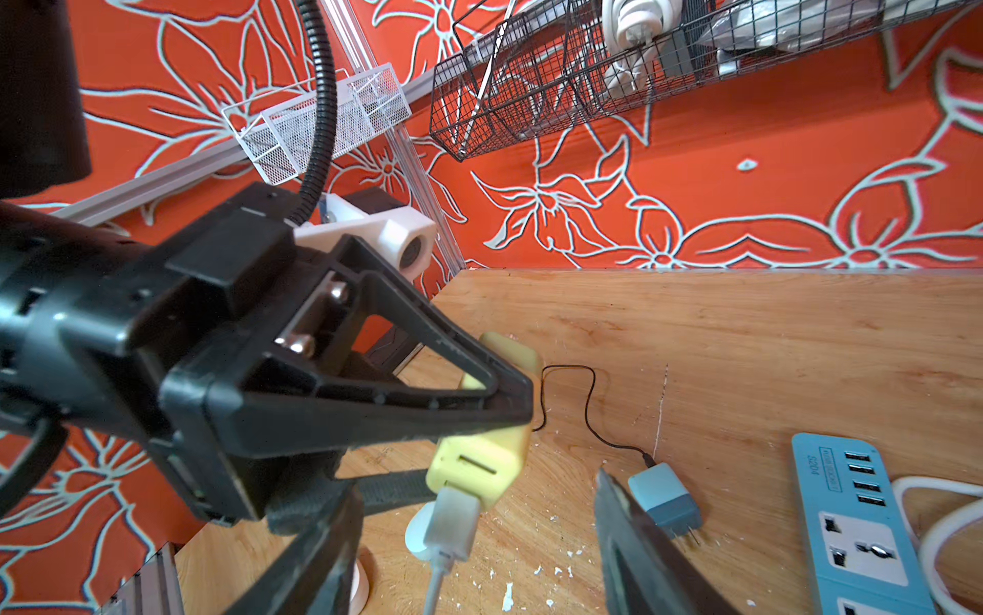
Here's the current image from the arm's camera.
Question: How big is the gap between the gripper tips and the long blue power strip?
Answer: Around 11.1 in, I'd say.

Question: fingertips—the yellow plastic plug block distance?
Answer: About 1.1 in.

